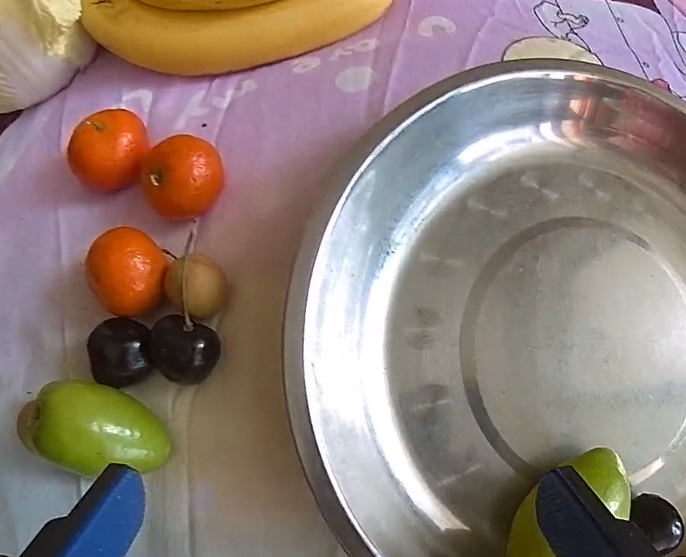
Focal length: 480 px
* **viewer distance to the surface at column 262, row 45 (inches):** 8.6
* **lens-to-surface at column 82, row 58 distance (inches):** 9.1
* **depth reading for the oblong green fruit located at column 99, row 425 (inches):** 5.8
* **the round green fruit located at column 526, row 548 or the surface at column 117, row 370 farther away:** surface at column 117, row 370
